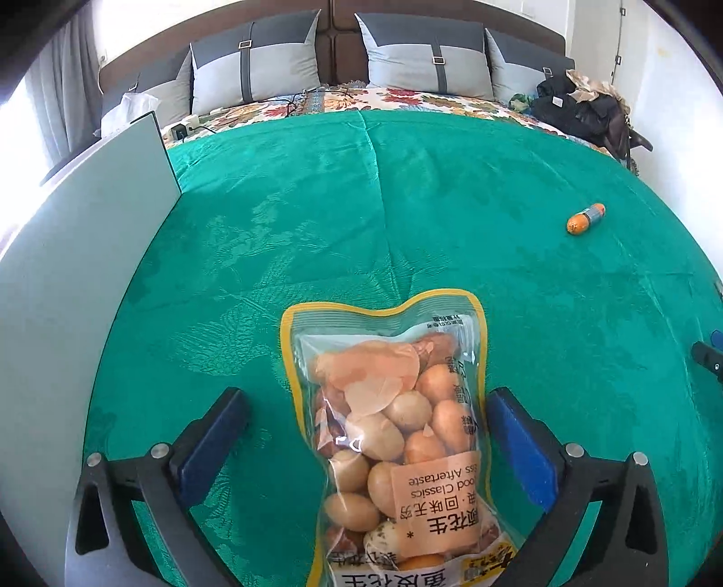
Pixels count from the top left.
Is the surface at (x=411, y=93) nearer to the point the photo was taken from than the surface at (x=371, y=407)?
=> no
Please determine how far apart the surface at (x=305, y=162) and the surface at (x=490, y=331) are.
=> 22.8 centimeters
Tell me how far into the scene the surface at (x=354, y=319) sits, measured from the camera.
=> 12.3 centimeters
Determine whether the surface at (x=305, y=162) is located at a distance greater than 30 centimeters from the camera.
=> no
